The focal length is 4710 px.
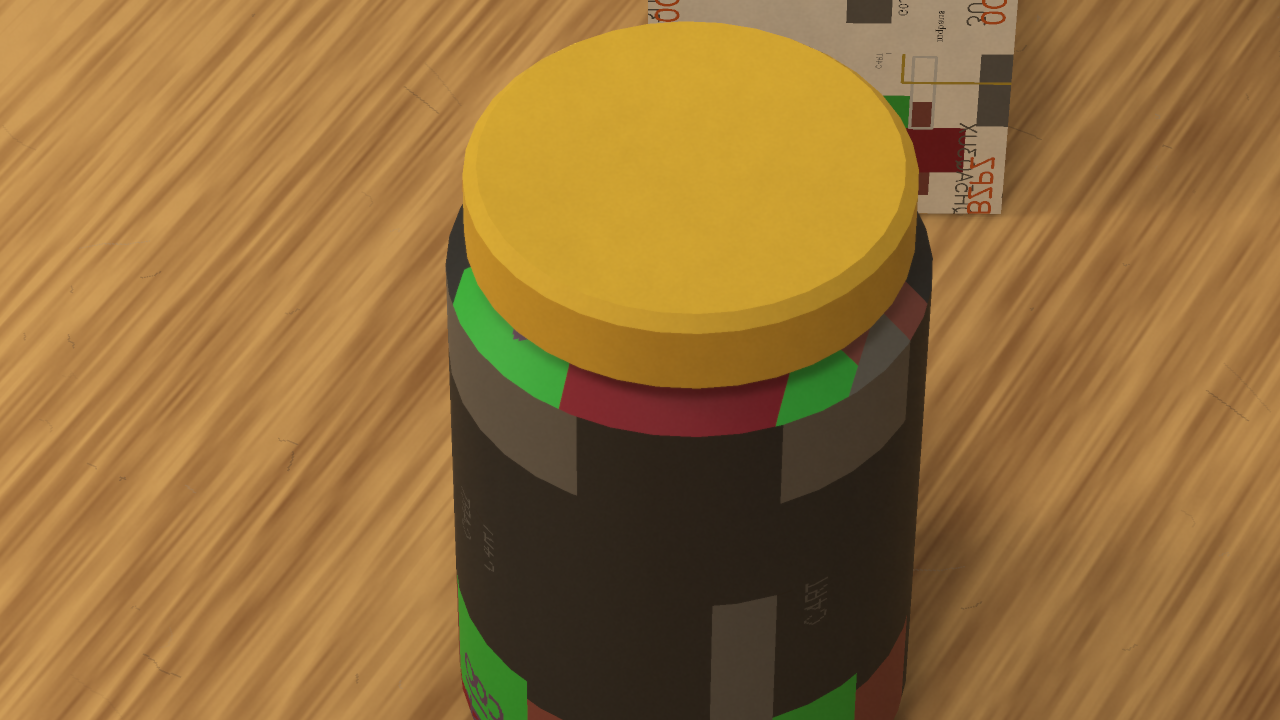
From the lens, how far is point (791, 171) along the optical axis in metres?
0.69

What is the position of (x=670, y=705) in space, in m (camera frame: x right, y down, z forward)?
(0.005, 0.053, 0.720)

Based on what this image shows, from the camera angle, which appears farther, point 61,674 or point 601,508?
point 61,674

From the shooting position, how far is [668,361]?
671mm

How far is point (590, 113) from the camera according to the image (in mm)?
697

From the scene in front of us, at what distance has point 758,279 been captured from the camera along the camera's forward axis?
672mm

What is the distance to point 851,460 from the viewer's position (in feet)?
2.28

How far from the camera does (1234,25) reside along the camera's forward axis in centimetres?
88.6

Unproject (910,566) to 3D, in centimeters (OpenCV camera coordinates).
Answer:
(4.2, 3.2, 73.9)

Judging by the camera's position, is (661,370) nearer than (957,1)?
Yes

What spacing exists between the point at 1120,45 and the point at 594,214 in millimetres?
226

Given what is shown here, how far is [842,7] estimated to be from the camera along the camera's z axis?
2.670 ft

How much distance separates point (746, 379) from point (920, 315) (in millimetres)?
34

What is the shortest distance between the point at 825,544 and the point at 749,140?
6.2cm

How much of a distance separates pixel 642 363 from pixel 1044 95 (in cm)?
21.9

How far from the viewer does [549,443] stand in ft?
2.26
